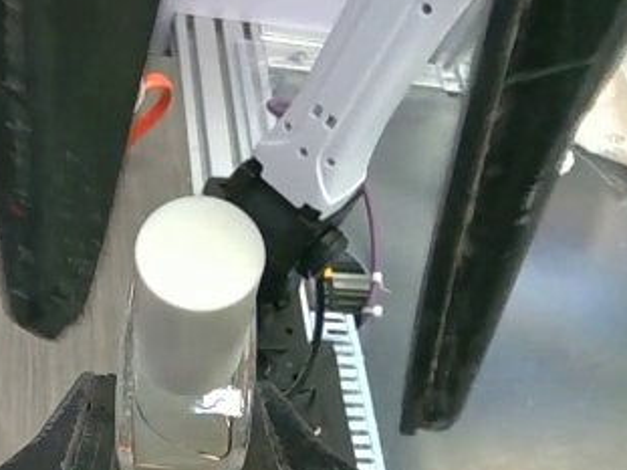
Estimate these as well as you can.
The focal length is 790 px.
Query: To keep the small bottle at pixel column 184, row 406 in the shot while discarding one half, left or right, which half goes?
(a) left
(b) right
Result: b
Query: If the photo is trimmed a little at a time from the top, which of the small bottle at pixel column 184, row 406 or the white cap at pixel column 198, row 255 gets cut off first?
(a) the white cap
(b) the small bottle
Result: a
Query: Which way should the small bottle at pixel column 184, row 406 slide to get closer to the centre of the photo, left or right?
(a) right
(b) left
Result: a
Query: With 12 o'clock as straight ahead, which is closer to the direction of the white cap at pixel column 198, row 255 for a viewer at the camera looking where it looks: 3 o'clock or 9 o'clock?
(a) 9 o'clock
(b) 3 o'clock
Result: a
